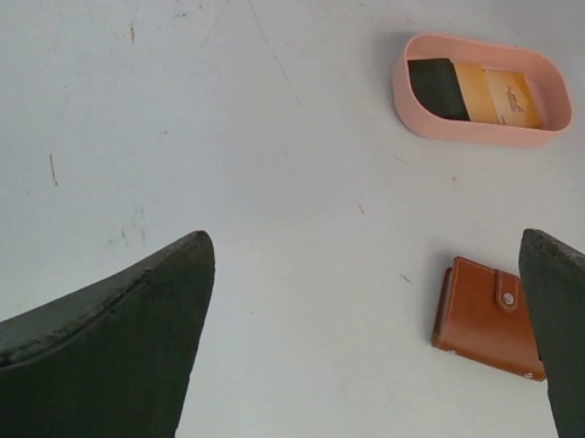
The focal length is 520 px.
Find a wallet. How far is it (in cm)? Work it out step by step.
Position in the image: (481, 330)
Opposite edges: (482, 363), (512, 275)
Apparent size = √((512 - 482)² + (363 - 275)²) = 93 px
True size ≈ 7.8 cm
Distance = focal length × true size / apparent size = 520 × 7.8 / 93 = 43.6 cm
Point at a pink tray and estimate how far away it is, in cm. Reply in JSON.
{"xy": [427, 46], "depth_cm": 53.1}
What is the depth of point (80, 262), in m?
0.363
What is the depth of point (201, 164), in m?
0.422
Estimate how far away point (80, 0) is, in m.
0.442
